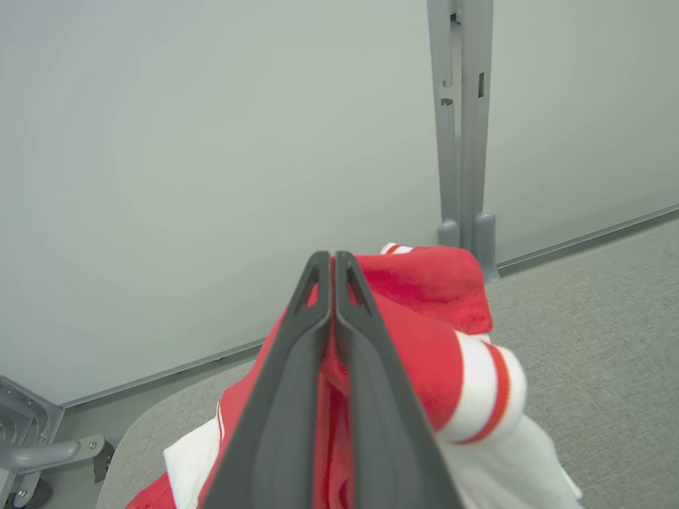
Quick check: how far is the pale wall located at (152, 177) from the spot at (436, 33) in inches? Answer: 17 inches
How much is the distance from the counter located at (647, 317) to the grey post located at (460, 113) in inches? Answer: 14 inches
Please report the distance between the lens and the counter located at (647, 317). (in inches) Answer: 13 inches
Depth of the spot at (33, 100) from the viewer in inches? Answer: 15 inches
Which is closer to the camera if you compare the spot at (134, 153) and the spot at (629, 77)? Answer: the spot at (134, 153)
At what distance from the camera does the spot at (663, 276) appear in inches? Answer: 14 inches
What depth does the camera see the grey post located at (460, 113) at in inches? Answer: 21 inches
